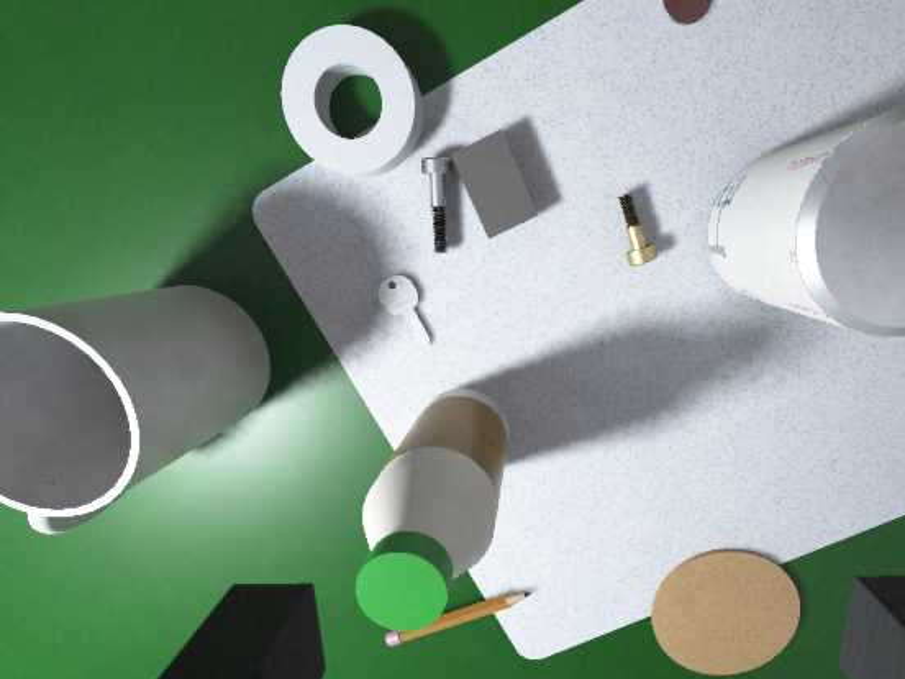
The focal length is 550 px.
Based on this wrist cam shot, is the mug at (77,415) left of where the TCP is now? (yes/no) Yes.
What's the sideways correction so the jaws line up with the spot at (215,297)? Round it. Left 0.17 metres.
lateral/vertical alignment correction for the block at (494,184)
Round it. Left 0.02 metres / up 0.08 metres.
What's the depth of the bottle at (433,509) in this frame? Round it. 0.20 metres.
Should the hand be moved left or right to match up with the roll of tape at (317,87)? Left.
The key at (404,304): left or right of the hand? Left.
